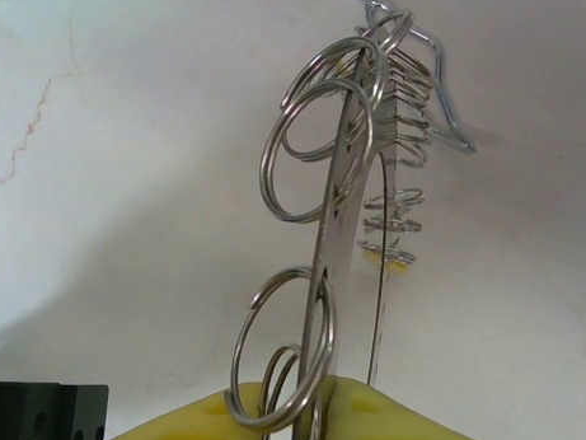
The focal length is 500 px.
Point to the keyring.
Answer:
(282,205)

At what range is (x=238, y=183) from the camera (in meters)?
0.317

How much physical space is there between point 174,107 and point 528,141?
8.74 inches

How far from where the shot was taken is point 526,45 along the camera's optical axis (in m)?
0.287

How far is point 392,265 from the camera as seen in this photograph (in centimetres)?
28.2

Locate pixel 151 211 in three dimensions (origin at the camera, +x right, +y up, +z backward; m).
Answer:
(-0.093, 0.005, -0.329)

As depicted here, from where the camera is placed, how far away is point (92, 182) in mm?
346

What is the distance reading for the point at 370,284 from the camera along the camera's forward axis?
284 mm

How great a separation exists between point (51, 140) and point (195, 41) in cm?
12.8

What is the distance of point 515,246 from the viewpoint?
26.8 cm

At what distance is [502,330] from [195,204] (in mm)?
196

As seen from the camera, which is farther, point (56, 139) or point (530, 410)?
point (56, 139)

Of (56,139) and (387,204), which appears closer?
(387,204)

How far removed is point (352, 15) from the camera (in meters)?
0.318

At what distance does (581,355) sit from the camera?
25.0cm

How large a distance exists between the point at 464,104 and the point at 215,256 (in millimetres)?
174

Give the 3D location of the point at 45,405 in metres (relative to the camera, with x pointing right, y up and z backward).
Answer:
(-0.072, -0.054, -0.143)

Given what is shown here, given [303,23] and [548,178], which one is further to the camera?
[303,23]
